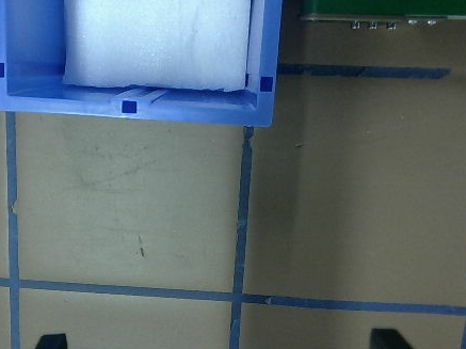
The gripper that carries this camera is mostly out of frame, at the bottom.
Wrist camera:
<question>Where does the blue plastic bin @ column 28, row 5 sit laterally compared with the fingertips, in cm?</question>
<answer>Left by 12.8 cm.</answer>
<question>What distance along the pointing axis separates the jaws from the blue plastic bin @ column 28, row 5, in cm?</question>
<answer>About 23.5 cm.</answer>
